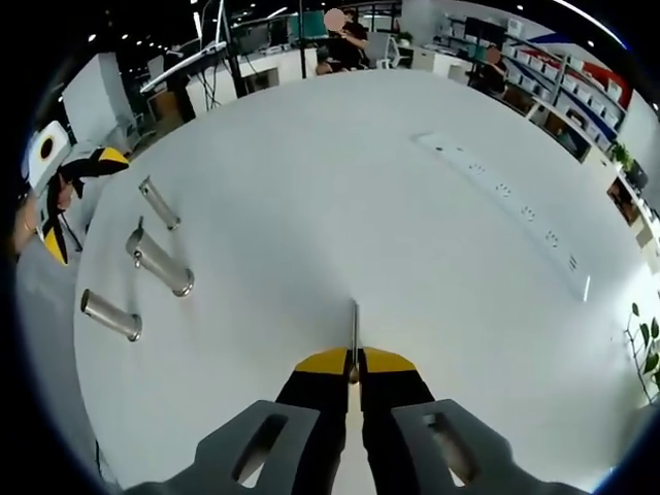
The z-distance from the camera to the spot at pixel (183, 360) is 4 in.
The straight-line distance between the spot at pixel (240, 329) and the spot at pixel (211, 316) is 1 in.
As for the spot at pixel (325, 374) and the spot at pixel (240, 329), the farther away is the spot at pixel (240, 329).
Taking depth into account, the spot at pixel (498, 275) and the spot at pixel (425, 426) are 6 in apart.
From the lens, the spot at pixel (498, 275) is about 6 in away.
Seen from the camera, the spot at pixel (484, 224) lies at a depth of 7 in.
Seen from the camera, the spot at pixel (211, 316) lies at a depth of 5 in.
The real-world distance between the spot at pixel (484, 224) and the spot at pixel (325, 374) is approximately 7 in.
